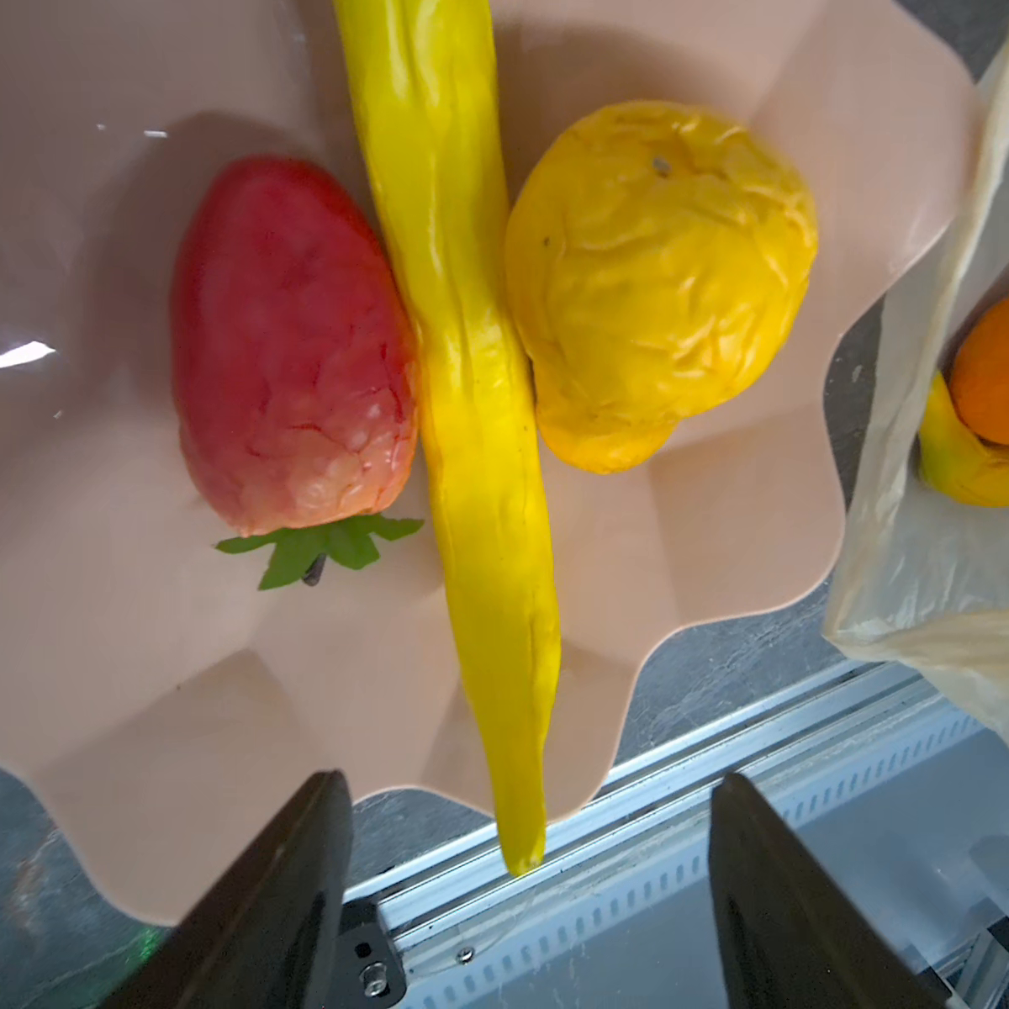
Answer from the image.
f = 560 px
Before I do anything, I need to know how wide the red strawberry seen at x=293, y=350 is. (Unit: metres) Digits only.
0.048
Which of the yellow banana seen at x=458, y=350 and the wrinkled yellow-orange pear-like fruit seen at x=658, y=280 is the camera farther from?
yellow banana
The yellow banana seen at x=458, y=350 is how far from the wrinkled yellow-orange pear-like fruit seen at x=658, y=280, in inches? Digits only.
2.0
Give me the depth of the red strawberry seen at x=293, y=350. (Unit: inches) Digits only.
4.5
